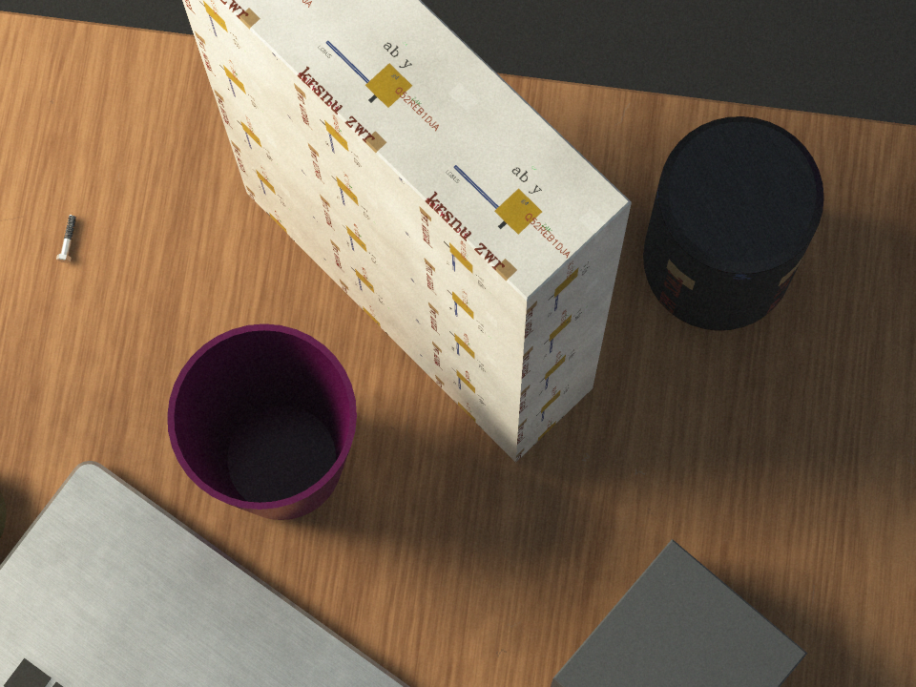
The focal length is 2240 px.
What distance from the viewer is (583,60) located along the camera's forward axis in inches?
74.27

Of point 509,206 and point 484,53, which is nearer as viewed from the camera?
point 509,206

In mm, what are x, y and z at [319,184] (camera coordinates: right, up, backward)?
(-58, 67, -942)

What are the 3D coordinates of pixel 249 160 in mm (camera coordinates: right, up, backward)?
(-97, 85, -1037)

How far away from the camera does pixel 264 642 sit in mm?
1051

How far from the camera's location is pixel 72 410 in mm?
1092

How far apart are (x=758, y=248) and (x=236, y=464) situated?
0.275 metres

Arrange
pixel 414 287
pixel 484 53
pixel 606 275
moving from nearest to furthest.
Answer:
pixel 606 275, pixel 414 287, pixel 484 53

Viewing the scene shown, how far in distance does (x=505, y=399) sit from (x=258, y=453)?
0.528 feet

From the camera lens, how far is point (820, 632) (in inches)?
41.78

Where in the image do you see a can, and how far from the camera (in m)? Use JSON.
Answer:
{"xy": [731, 221], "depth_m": 0.996}

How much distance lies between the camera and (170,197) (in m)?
1.118

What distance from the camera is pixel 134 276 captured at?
43.62 inches

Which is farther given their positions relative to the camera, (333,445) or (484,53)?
(484,53)

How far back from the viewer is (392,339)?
43.20 inches

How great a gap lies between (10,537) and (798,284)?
1.321ft

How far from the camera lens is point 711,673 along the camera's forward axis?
1005 millimetres

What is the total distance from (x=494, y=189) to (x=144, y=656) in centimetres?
35.8

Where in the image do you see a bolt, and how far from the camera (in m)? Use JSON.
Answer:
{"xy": [67, 240], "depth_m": 1.107}
